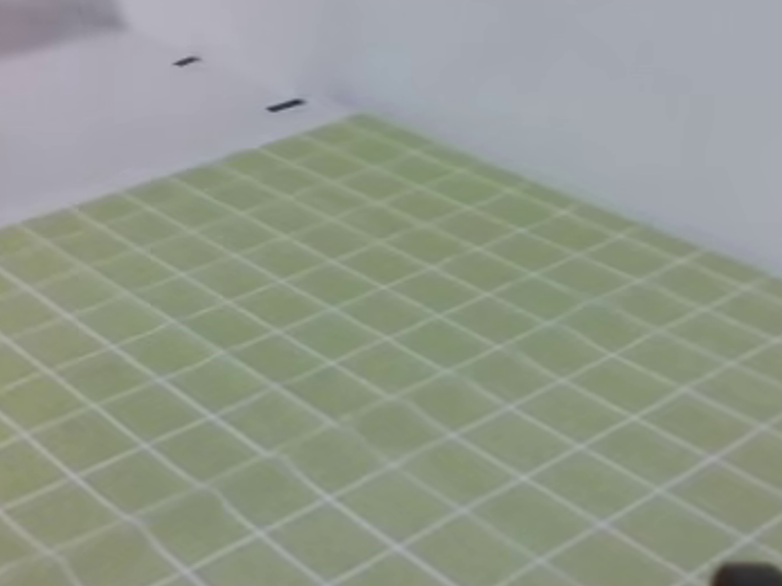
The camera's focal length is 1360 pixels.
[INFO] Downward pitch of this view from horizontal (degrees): 26
